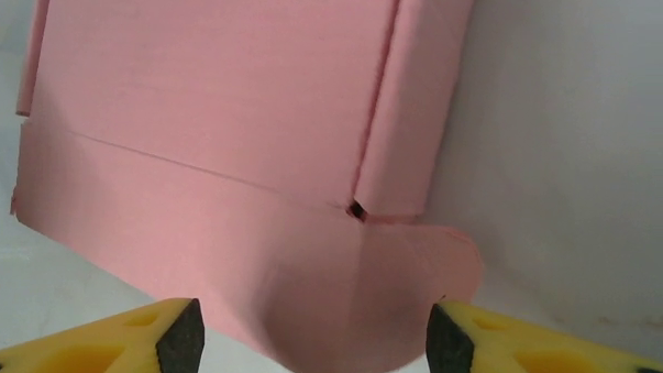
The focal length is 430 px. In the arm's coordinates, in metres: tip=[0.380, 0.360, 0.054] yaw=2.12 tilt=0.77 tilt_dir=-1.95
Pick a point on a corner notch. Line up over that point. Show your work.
Corner notch: at (356, 211)
Going straight down, the gripper lands at: (315, 319)
Error right in the picture ≈ 0.011 m
Error up in the picture ≈ 0.024 m
Picture right, in the arm's axes = (cos(yaw), sin(yaw)) = (cos(2.12), sin(2.12)) = (-0.522, 0.853)
Picture up, in the arm's axes = (-sin(yaw), cos(yaw)) = (-0.853, -0.522)
Move = error right × picture right + error up × picture up = 0.011 × (-0.522, 0.853) + 0.024 × (-0.853, -0.522) = (-0.026, -0.003) m
Target = tip + move = (0.380, 0.360) + (-0.026, -0.003) = (0.354, 0.357) m
Distance to move = √((-0.026)² + (-0.003)²) = 0.026 m
Lined up already (within 0.02 m)? 0.026 ≥ 0.02, so no
